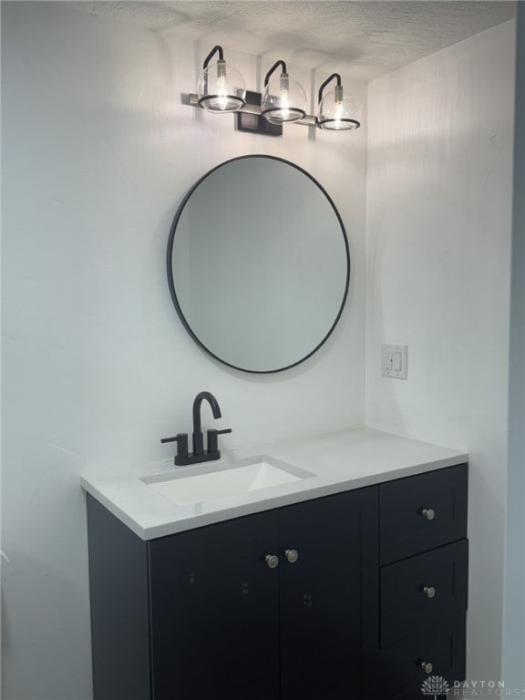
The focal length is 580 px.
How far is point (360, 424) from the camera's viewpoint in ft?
7.49

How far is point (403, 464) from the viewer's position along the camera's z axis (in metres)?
1.78

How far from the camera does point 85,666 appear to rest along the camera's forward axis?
5.69 ft

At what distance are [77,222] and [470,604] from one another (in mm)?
1750

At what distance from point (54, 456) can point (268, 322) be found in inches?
32.3

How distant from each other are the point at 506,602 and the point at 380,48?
72.4 inches

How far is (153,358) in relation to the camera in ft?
5.96

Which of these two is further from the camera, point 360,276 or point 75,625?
point 360,276

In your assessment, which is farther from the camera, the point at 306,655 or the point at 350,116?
the point at 350,116

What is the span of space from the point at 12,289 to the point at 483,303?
1411 millimetres

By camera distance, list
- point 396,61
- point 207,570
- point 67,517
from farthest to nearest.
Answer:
point 396,61
point 67,517
point 207,570

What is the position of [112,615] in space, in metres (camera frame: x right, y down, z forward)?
(-0.41, 0.72, 1.57)

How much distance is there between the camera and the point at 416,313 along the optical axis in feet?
6.75

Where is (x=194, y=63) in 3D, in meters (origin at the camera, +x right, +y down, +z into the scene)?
(-0.21, -0.91, 1.82)

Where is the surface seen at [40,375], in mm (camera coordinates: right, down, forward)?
(-627, 73, 1630)

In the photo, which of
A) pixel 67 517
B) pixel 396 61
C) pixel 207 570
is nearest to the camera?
pixel 207 570

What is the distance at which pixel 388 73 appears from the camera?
2104 millimetres

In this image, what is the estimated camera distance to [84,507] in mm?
1714

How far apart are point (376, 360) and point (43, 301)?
123 centimetres

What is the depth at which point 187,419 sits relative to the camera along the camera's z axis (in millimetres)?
1889

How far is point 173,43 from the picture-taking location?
1789 millimetres

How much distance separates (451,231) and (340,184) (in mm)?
470

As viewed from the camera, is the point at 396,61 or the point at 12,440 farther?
the point at 396,61
